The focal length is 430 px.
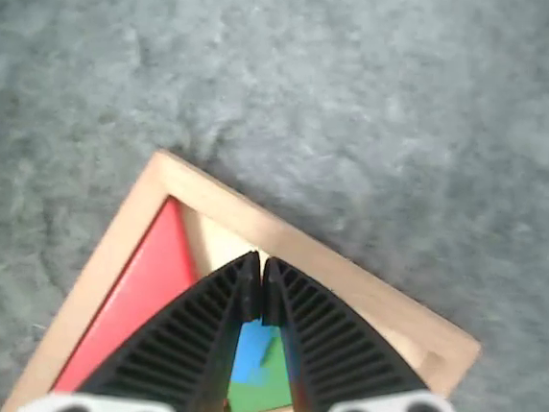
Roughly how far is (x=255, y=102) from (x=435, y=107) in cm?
5.7

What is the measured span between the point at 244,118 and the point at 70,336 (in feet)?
0.283

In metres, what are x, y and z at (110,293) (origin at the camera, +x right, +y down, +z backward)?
(-0.050, 0.027, -0.137)

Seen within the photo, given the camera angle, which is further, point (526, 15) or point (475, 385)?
point (475, 385)

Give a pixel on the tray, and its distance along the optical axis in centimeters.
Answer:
[376,300], 13.7 centimeters

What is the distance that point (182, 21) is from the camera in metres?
0.131

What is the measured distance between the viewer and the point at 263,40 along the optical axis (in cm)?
13.2

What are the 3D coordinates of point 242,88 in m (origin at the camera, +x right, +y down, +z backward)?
(-0.010, -0.036, -0.134)

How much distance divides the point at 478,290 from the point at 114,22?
144mm

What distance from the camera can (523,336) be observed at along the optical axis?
0.148 meters

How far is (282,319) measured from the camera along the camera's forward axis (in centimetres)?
10.9

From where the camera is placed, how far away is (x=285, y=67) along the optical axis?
5.25 inches

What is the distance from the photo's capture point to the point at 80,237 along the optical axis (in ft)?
0.469

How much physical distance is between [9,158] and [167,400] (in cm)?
9.9

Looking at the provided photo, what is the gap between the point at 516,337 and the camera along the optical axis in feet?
0.485

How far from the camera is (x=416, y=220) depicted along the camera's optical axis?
0.141 metres
